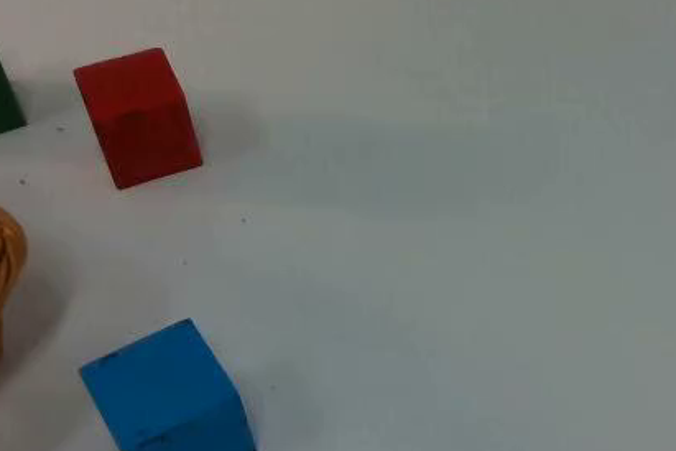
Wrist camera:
- the red cube at (x=137, y=116) span across: 0.05 metres
- camera depth of the blue cube at (x=166, y=409): 0.40 metres
- the red cube at (x=137, y=116) camera depth: 0.52 metres
